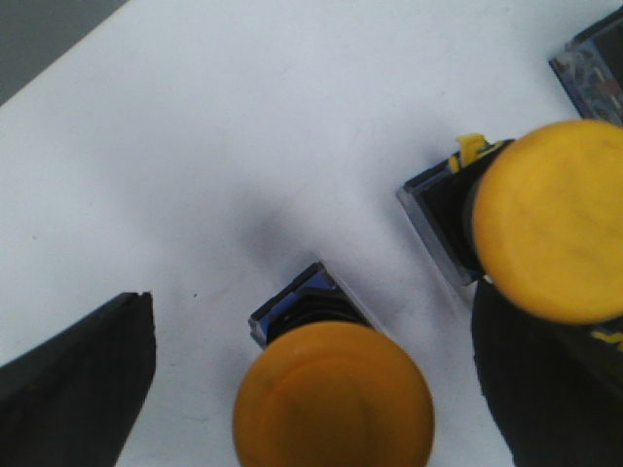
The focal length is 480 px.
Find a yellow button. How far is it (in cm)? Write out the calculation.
Pixel: (334, 396)
Edges: (238, 394), (429, 394)
Size in pixels = 429 − 238 = 191 px
True size ≈ 3.6 cm
Distance = focal length × true size ÷ size in pixels = 480 × 3.6 ÷ 191 = 9.0 cm
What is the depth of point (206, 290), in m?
0.163
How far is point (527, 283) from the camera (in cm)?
8.8
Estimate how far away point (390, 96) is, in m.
0.162
